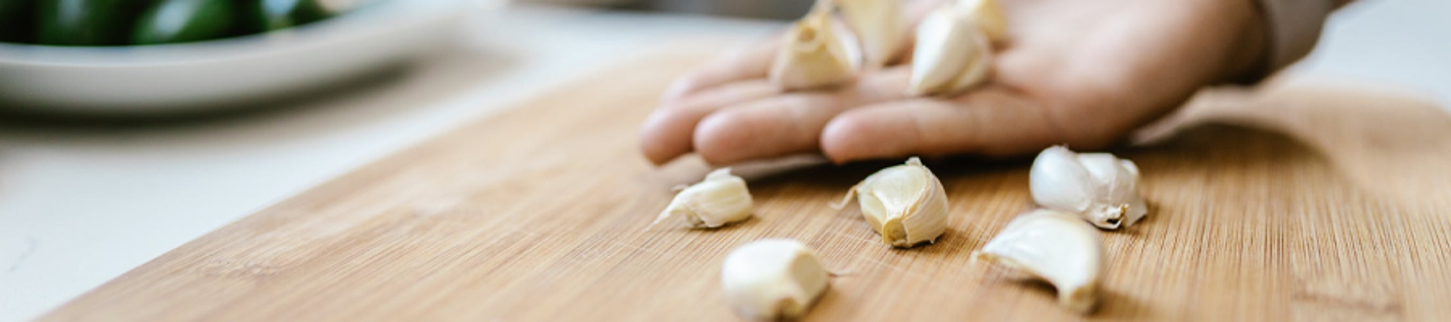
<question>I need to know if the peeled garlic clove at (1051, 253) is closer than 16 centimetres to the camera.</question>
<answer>No</answer>
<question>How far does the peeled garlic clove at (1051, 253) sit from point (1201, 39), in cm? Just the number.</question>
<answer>17.1</answer>
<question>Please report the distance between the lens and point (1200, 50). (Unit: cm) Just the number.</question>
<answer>38.8</answer>
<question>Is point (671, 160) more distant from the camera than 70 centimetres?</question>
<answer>No</answer>
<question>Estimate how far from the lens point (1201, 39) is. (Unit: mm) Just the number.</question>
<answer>388</answer>
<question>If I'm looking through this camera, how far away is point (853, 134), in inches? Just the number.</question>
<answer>13.4</answer>
